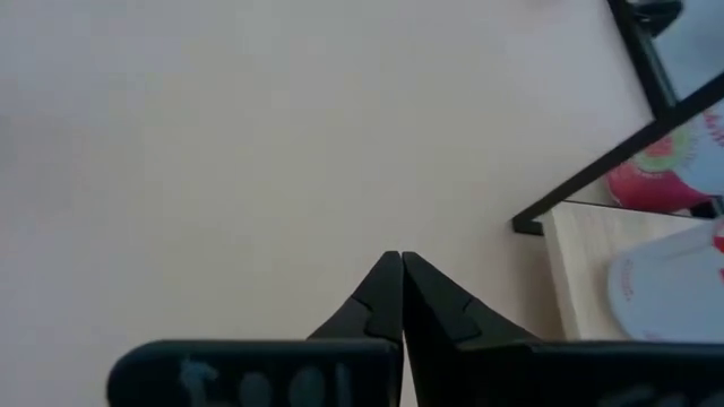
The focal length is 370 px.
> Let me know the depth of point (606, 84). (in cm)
about 39.6 cm
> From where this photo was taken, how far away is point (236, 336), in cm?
about 20.5 cm
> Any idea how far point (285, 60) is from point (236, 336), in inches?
about 8.5 in
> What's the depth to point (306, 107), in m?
about 0.284 m
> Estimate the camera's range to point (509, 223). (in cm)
about 28.3 cm
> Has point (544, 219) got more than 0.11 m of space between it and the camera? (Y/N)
Y
